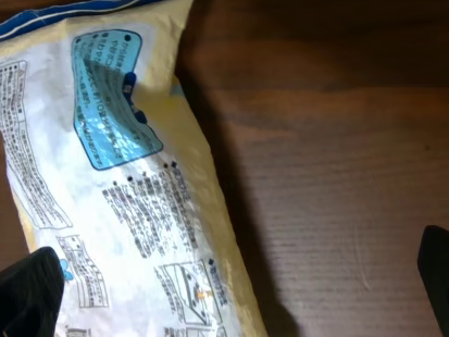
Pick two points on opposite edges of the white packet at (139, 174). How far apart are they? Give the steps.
Actual size ≈ 10.2 cm
Edge pixels: (16, 205), (210, 157)
Size in pixels = √((210 - 16)² + (205 - 157)²) = 200 px
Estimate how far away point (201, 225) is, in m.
0.15
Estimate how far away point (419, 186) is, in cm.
16.9
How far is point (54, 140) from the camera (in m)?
0.15
